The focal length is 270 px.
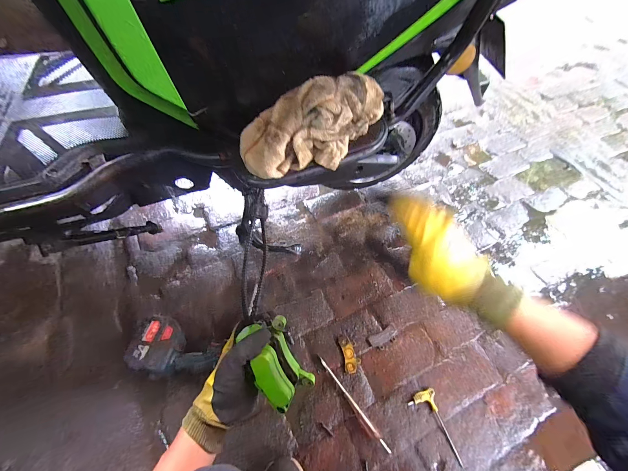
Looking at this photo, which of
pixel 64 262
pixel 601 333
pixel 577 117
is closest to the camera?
pixel 601 333

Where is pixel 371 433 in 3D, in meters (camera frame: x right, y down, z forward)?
(0.123, 0.422, 0.568)

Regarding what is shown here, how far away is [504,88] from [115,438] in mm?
1957

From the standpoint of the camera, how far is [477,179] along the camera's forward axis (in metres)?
1.00

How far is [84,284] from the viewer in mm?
712

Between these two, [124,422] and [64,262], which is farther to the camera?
[64,262]

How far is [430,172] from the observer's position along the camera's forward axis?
40.06 inches

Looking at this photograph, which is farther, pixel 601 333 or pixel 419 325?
pixel 419 325

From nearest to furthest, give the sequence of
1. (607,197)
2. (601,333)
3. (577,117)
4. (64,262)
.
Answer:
(601,333) < (64,262) < (607,197) < (577,117)

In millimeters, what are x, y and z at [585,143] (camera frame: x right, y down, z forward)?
(1188, -402, 1163)

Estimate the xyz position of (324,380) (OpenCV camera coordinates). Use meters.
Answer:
(0.024, 0.340, 0.626)

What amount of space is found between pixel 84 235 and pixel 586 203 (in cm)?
150.3

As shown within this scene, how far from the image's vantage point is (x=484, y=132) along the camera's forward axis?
45.34 inches

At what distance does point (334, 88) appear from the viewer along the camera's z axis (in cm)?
33.9

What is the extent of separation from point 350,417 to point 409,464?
144 millimetres

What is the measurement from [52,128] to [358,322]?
2.438 ft

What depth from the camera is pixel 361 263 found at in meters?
0.80

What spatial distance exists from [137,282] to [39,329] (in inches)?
8.83

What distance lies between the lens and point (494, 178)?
39.62 inches

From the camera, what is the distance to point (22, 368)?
59.3 centimetres

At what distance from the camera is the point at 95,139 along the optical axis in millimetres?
455

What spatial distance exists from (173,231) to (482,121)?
1343mm

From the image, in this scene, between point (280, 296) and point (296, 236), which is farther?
point (296, 236)
